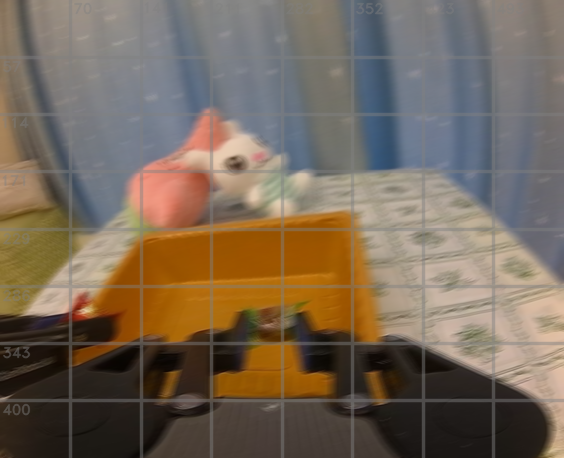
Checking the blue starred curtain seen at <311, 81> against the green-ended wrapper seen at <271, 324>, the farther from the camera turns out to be the blue starred curtain.
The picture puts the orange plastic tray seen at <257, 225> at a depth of 30.9 cm.
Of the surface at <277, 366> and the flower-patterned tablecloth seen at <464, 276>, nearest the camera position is the surface at <277, 366>.
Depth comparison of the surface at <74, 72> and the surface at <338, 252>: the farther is the surface at <74, 72>.
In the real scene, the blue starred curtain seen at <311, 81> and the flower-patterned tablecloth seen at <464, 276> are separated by 48.7 cm, point to point.
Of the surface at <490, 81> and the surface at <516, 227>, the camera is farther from the surface at <516, 227>.
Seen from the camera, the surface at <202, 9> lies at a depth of 54.2 cm.
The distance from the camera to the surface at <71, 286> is 38.6 cm.
